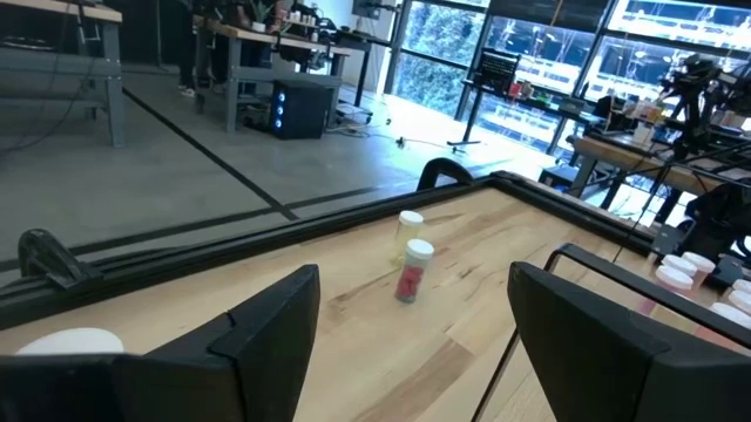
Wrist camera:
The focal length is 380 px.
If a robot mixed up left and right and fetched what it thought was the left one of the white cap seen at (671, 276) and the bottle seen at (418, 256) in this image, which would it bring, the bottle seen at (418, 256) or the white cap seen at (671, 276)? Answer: The white cap.
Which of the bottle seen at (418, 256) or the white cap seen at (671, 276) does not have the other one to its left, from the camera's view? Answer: The bottle.
